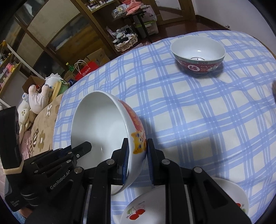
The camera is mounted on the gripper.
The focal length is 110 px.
The red patterned bowl @ (198, 55) closer than point (170, 131)? No
what is distance of point (201, 138) to the camera
Use inches. 5.1 inches
What's the depth to point (220, 73), in inches? 6.2 inches
Of the two, point (217, 115) and point (101, 184), which one is farther back? Point (217, 115)
